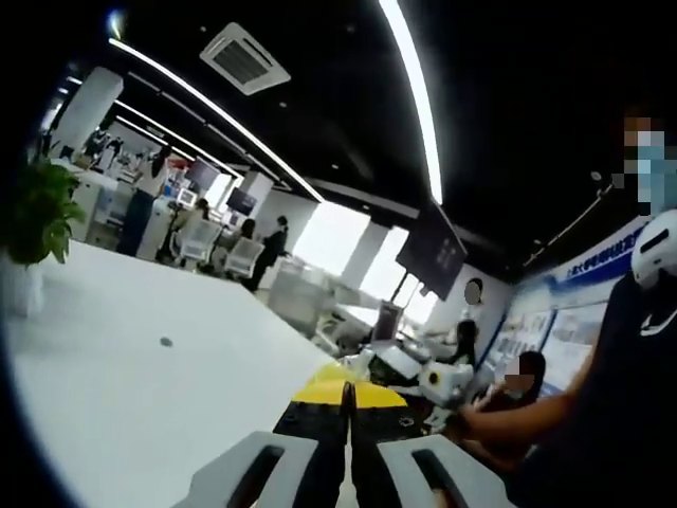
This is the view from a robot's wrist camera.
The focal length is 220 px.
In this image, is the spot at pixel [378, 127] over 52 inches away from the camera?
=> Yes
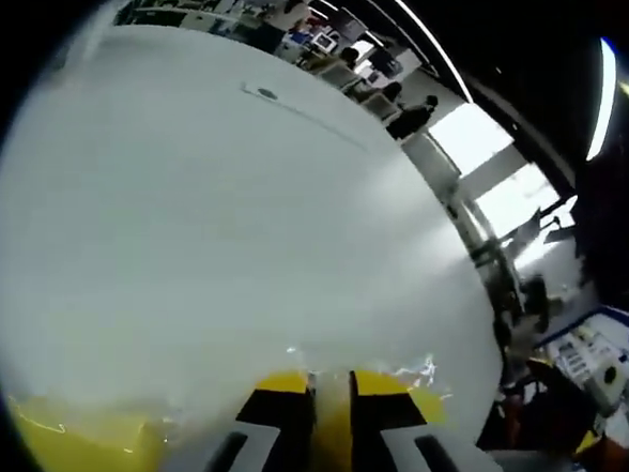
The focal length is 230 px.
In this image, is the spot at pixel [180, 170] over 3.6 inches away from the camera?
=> Yes
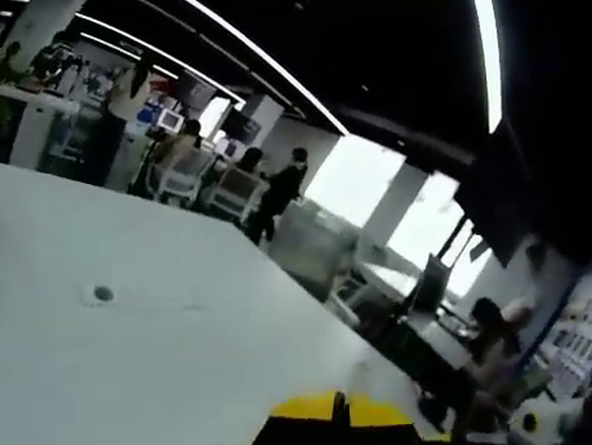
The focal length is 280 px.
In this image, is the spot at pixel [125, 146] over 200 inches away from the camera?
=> No
